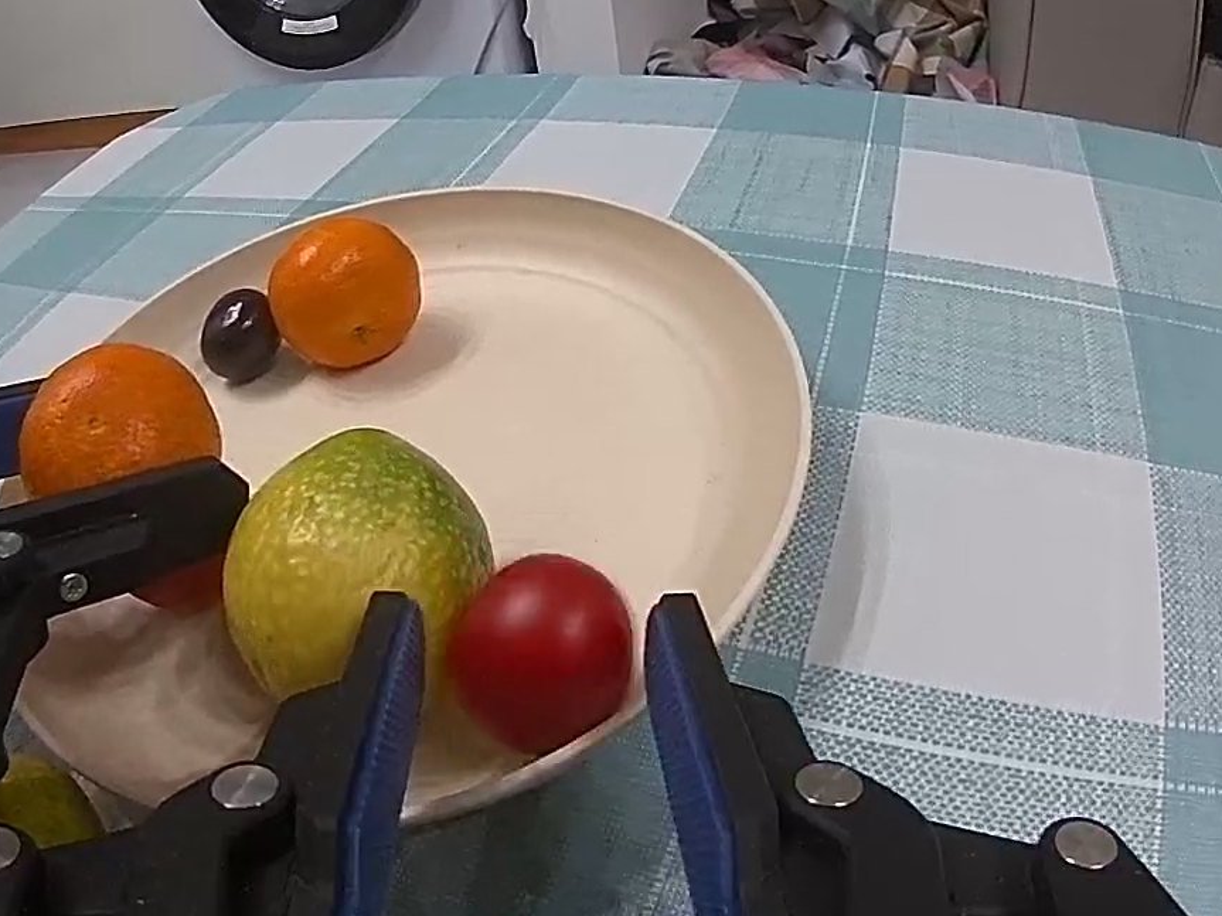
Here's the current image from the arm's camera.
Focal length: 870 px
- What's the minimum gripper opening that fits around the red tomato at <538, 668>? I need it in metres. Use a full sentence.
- Side to side, the width of the red tomato at <538, 668> is about 0.03 metres.
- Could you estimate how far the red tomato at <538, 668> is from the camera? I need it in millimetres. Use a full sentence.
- The z-distance from the camera to the red tomato at <538, 668> is 113 millimetres.
